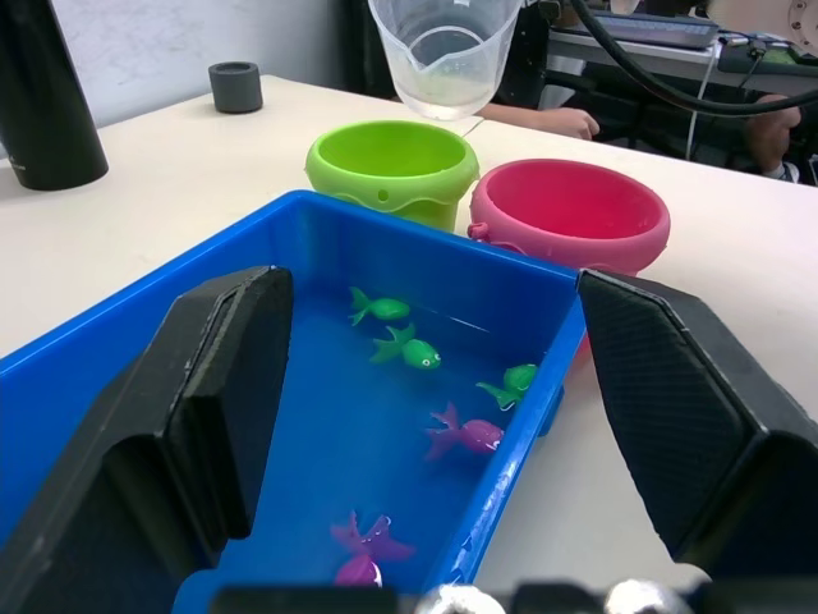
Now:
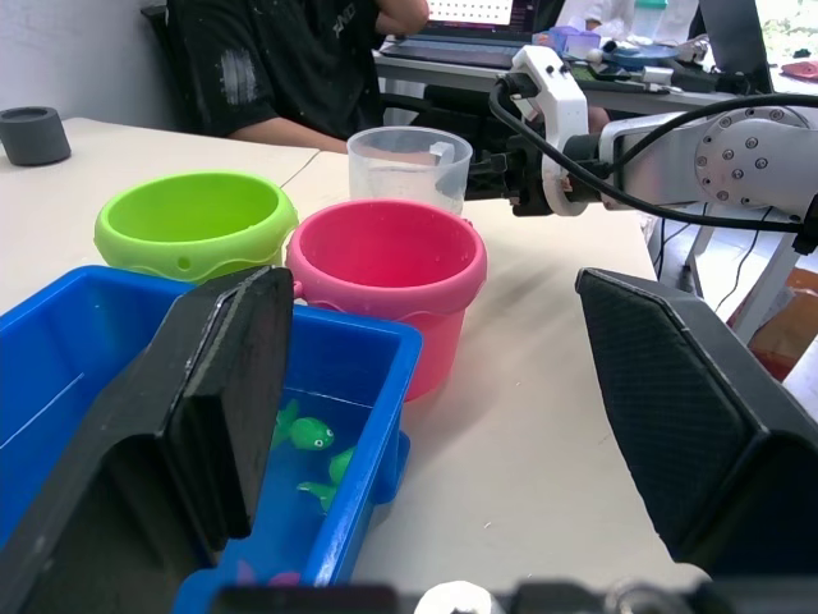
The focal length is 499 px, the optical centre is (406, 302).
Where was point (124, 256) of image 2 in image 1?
[332, 184]
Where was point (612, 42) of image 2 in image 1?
out of view
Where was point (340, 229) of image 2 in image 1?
[521, 183]
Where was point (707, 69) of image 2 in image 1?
out of view
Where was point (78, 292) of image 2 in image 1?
[293, 210]
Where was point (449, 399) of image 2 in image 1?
hidden
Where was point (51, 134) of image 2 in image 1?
[251, 87]
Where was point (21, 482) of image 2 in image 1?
hidden
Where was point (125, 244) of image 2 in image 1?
[334, 174]
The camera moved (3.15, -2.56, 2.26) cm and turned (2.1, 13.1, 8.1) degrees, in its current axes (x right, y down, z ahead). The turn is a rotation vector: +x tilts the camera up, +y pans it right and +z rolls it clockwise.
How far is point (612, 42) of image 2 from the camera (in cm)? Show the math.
In image 1: out of view, so can't triangulate
Depth by eye ≈ 110.3 cm
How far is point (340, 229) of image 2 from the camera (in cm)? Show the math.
In image 1: (521, 183)
Lens distortion: small
Without the rotation = (521, 183) rotated by (-2.1, -13.1, -8.1) degrees = (389, 198)
Shift in x = 389 − 340 = 49 px
Pixels from centre = 389 − 406 = -17 px
Depth = (focal length × move right − pixels from centre × move ahead) / shift = (499 × 3.15 − (-17) × 2.26) / 49 = (1571.85 − (-38.42)) / 49 = 1610.27 / 49 = 32.9 cm
